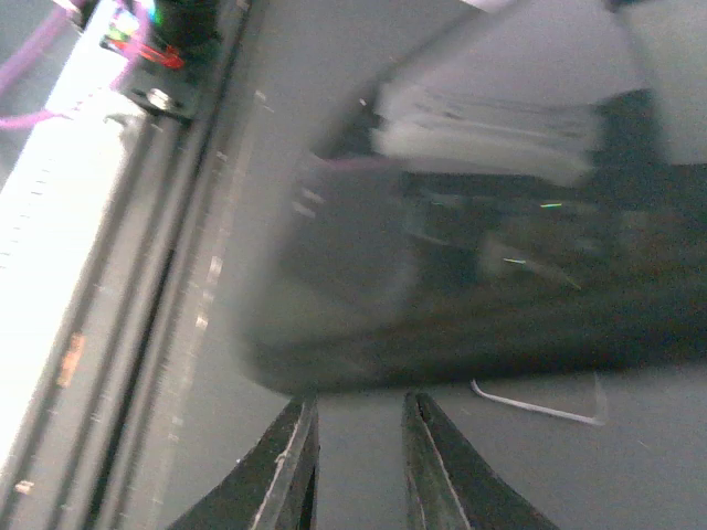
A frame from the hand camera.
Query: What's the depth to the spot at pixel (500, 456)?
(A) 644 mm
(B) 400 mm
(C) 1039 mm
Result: (B) 400 mm
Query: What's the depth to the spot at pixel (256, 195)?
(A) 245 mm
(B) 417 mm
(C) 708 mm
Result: (B) 417 mm
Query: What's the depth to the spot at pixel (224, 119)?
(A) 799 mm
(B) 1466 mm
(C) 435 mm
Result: (C) 435 mm
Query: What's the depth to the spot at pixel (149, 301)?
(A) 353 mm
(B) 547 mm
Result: (A) 353 mm
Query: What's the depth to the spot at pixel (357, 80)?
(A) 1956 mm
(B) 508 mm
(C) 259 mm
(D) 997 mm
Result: (B) 508 mm
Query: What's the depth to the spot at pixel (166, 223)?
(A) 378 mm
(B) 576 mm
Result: (A) 378 mm
